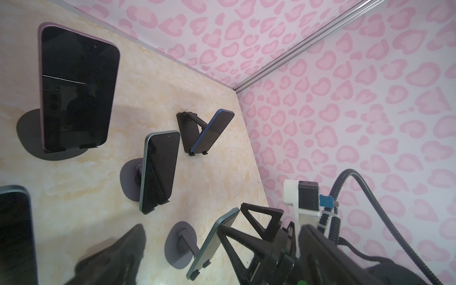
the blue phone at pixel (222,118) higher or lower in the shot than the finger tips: higher
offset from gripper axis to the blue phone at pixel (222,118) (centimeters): 0.6 right, 4.1 down
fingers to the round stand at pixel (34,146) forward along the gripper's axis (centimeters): 14.6
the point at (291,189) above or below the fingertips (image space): above
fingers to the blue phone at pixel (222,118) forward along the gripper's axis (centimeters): 32.3
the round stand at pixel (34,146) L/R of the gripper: left
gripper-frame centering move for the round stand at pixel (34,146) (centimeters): 27.1 left, 2.1 down
